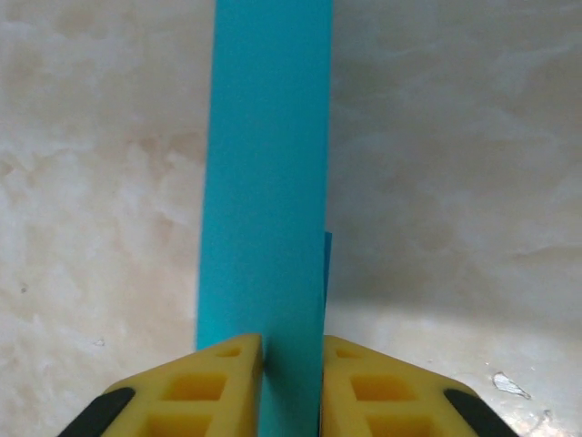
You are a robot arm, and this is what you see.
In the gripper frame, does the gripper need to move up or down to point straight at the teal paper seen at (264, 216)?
up
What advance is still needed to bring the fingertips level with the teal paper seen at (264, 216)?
22 mm
